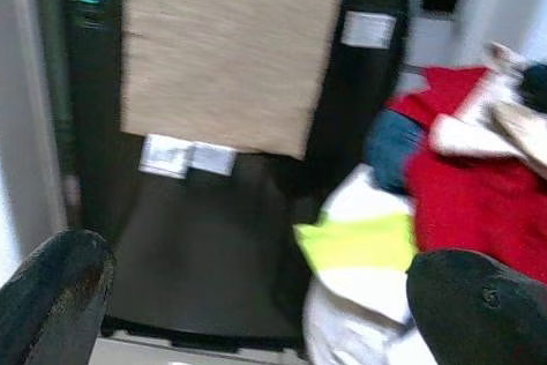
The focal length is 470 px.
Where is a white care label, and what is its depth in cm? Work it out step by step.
Location: (368, 30)
Edge pixels: (344, 27), (392, 32)
Size in the image = sqrt((392 - 344)^2 + (32 - 27)^2) = 48 px
Actual size: about 6.9 cm
Depth = focal length * actual size / size in the image = 470 * 6.9 / 48 = 67.6 cm
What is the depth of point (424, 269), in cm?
9.7
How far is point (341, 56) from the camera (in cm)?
67.3
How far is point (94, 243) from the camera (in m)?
0.093
